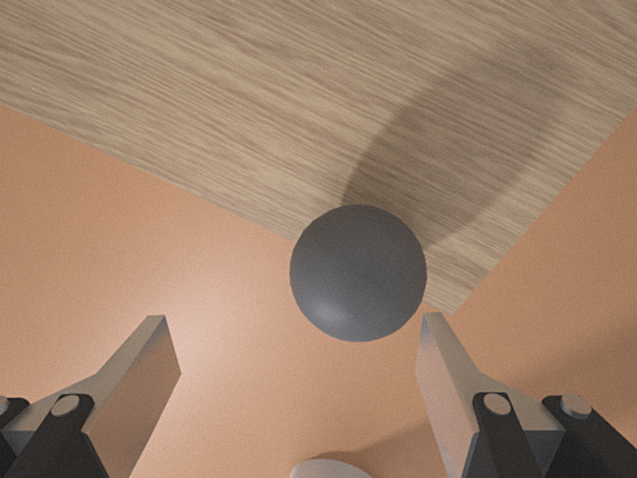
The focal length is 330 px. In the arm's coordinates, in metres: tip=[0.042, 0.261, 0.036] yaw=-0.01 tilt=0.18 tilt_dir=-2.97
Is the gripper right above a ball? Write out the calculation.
Ball: pixel (357, 273)
Going straight down, the gripper lands at: (320, 272)
Offset right in the image: about 0.015 m
Offset up in the image: about 0.002 m
Image right, in the arm's axes = (cos(yaw), sin(yaw)) = (cos(-0.01), sin(-0.01)) = (1.000, -0.010)
Image up, in the arm's axes = (-sin(yaw), cos(yaw)) = (0.010, 1.000)
Move = offset right * image right + offset up * image up = 0.015 * (1.000, -0.010) + 0.002 * (0.010, 1.000) = (0.015, 0.002) m
Goal = tip + move = (0.042, 0.261) + (0.015, 0.002) = (0.057, 0.263) m
Length of the move = sqrt(0.015^2 + 0.002^2) = 0.015 m
Lined up (within 0.02 m)? 0.015 < 0.02, so yes
